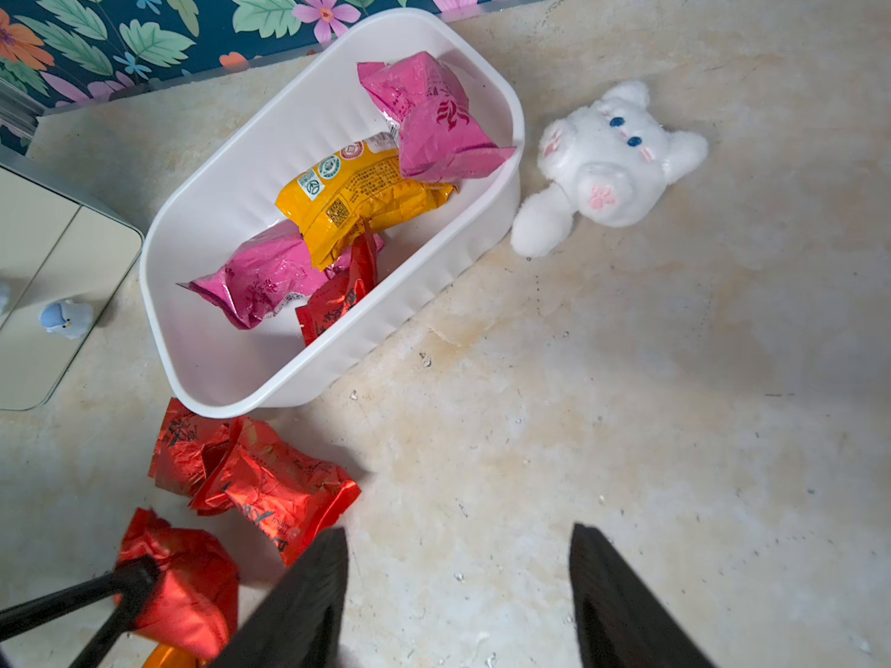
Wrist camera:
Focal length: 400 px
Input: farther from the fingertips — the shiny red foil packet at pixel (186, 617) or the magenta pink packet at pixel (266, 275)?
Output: magenta pink packet
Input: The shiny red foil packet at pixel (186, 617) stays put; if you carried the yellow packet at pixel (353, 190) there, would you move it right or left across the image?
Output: left
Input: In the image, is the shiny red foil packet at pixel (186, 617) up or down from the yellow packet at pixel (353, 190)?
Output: down
